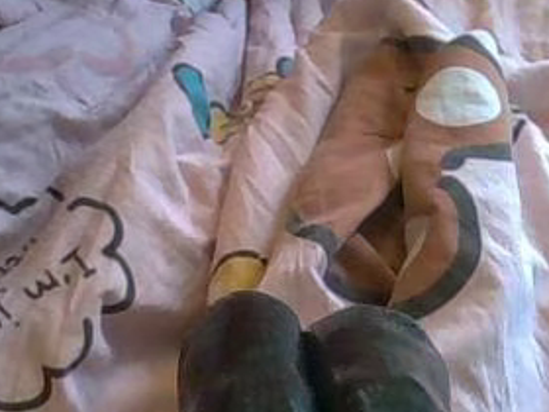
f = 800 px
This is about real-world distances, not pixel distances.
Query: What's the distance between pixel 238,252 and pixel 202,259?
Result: 21 millimeters
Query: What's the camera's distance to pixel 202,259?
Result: 387 millimeters
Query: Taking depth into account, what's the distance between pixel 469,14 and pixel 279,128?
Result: 336 millimeters
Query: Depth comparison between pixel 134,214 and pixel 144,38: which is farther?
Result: pixel 144,38
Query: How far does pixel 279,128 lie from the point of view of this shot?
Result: 434 millimeters
